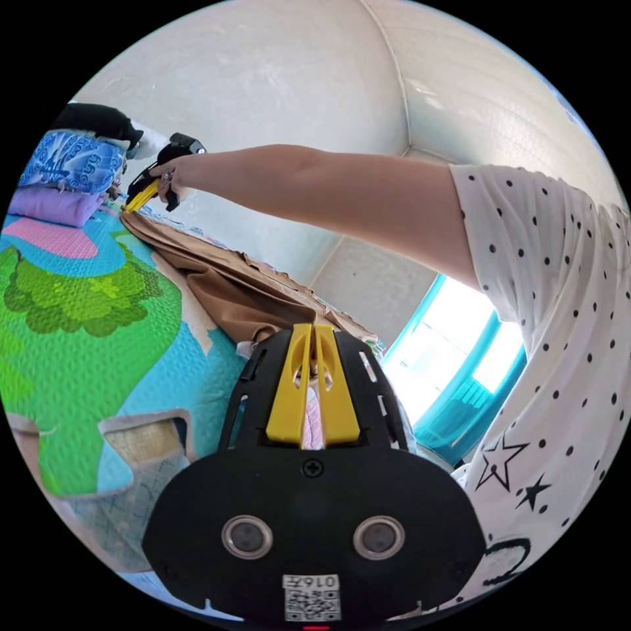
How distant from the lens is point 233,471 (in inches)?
1.66

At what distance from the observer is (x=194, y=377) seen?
0.103m

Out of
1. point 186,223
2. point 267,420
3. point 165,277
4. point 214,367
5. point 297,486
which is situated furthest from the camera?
point 186,223

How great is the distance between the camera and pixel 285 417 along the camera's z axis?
67 mm

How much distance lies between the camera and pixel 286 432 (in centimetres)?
6.1

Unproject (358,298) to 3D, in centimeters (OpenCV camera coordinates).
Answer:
(42.5, -23.6, 185.1)

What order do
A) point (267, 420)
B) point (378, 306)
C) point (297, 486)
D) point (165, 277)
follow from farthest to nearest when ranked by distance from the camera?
point (378, 306) > point (165, 277) > point (267, 420) > point (297, 486)

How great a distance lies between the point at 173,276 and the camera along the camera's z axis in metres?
0.189

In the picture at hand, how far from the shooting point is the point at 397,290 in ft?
5.612

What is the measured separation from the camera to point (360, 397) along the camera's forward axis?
2.87 inches

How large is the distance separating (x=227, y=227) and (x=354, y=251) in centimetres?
132.7

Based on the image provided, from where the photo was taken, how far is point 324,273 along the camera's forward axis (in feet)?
6.536

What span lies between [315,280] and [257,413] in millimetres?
2022

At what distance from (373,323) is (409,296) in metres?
0.458

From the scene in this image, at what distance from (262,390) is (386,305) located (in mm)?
1829

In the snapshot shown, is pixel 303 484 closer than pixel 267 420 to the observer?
Yes

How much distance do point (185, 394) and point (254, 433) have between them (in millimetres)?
62

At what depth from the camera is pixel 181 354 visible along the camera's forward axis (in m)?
0.108

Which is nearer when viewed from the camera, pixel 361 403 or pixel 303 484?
pixel 303 484

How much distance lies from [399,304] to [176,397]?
1863 mm

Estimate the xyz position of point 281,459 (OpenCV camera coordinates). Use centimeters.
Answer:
(-1.1, 4.2, 4.7)

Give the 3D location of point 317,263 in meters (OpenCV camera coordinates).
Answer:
(0.001, -0.628, 1.946)

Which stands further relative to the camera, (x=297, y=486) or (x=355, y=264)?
(x=355, y=264)
